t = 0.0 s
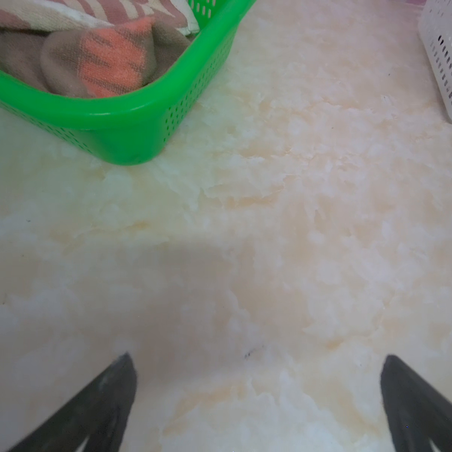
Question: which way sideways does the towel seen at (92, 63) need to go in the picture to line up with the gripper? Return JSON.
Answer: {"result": "right"}

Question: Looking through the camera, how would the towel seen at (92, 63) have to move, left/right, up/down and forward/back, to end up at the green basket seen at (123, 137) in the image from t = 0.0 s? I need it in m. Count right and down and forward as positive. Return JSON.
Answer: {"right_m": 0.019, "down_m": 0.046, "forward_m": 0.004}

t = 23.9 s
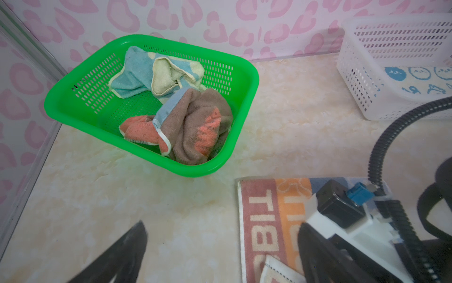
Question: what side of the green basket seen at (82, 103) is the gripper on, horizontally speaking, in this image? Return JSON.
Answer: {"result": "right"}

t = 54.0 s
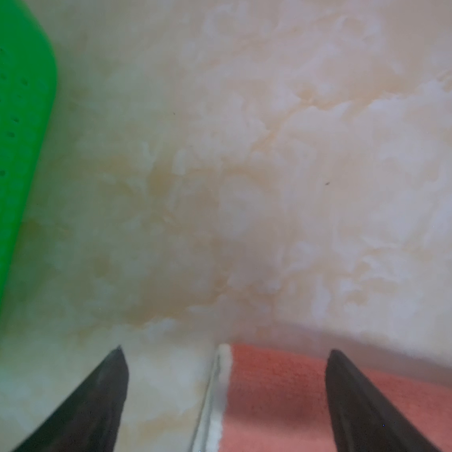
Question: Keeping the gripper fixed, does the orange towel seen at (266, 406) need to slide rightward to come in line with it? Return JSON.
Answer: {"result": false}

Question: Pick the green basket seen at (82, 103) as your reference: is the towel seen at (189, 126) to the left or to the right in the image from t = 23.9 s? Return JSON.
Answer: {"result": "right"}

